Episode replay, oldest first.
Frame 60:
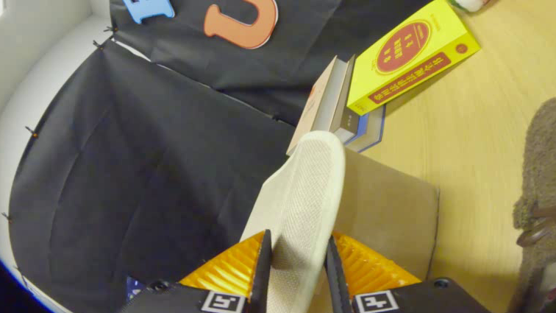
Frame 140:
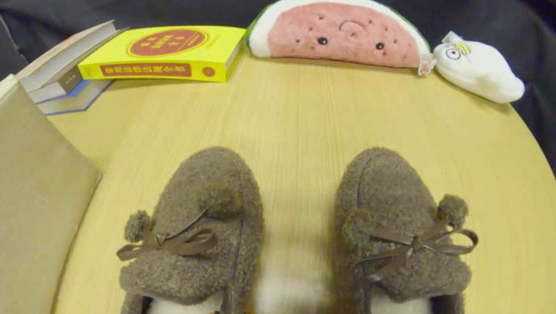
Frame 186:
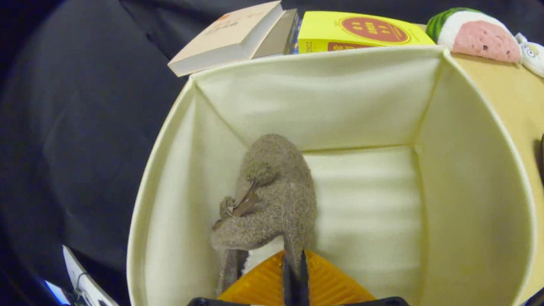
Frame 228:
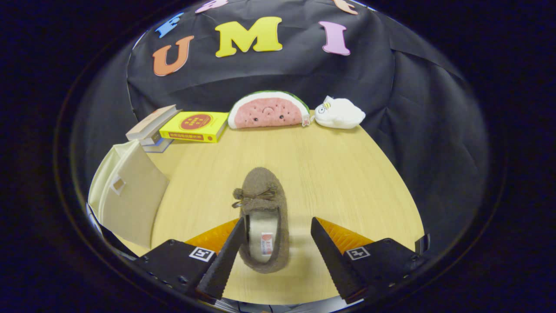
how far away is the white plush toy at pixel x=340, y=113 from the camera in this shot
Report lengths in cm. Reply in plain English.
Looking through the camera, the white plush toy at pixel x=340, y=113 is about 45.3 centimetres away.
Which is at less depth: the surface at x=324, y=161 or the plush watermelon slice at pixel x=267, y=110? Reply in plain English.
Between the plush watermelon slice at pixel x=267, y=110 and the surface at x=324, y=161, the nearer to the camera turns out to be the surface at x=324, y=161.
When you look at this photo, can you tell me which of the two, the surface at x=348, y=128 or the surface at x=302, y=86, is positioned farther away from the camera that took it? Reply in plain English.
From the camera's viewpoint, the farther of the surface at x=348, y=128 and the surface at x=302, y=86 is the surface at x=302, y=86.
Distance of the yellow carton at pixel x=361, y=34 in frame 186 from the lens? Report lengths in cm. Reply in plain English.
The depth of the yellow carton at pixel x=361, y=34 in frame 186 is 27.8 centimetres.
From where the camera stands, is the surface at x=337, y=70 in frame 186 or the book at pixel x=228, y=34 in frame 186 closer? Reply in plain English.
When the surface at x=337, y=70 in frame 186 and the book at pixel x=228, y=34 in frame 186 are compared by distance to the camera, the closer is the surface at x=337, y=70 in frame 186.
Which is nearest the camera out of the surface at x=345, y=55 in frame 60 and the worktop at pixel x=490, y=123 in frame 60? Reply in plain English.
Of the surface at x=345, y=55 in frame 60 and the worktop at pixel x=490, y=123 in frame 60, the shallower in depth is the worktop at pixel x=490, y=123 in frame 60.
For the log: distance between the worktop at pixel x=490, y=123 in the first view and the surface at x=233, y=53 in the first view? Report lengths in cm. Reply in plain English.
The straight-line distance between the worktop at pixel x=490, y=123 in the first view and the surface at x=233, y=53 in the first view is 94.4 centimetres.
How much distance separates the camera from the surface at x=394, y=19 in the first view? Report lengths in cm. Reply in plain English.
The surface at x=394, y=19 in the first view appears at a camera distance of 52.8 centimetres.
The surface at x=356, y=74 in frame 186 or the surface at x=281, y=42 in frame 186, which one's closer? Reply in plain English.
Between the surface at x=281, y=42 in frame 186 and the surface at x=356, y=74 in frame 186, the one more in the foreground is the surface at x=356, y=74 in frame 186.
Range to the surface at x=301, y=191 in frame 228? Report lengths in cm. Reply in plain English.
From where the picture was taken, the surface at x=301, y=191 in frame 228 is about 31.1 centimetres away.
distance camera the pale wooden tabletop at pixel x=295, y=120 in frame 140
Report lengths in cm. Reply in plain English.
The distance from the camera to the pale wooden tabletop at pixel x=295, y=120 in frame 140 is 30.0 centimetres.
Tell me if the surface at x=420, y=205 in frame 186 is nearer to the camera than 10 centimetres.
Nope
